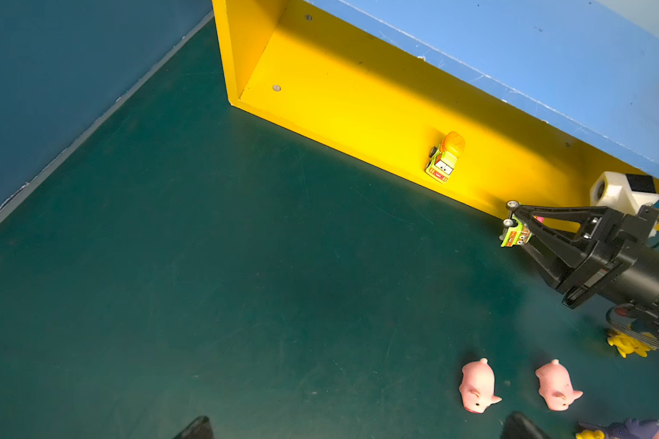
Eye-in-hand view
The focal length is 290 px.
From the middle of the image, which direction, left or right, should a sideways sweep go so that it meets the pig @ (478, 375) on its way to the border?
Answer: right
To drag the pig away from the centre of the photo, which way should it be pulled, left or right?
Answer: right
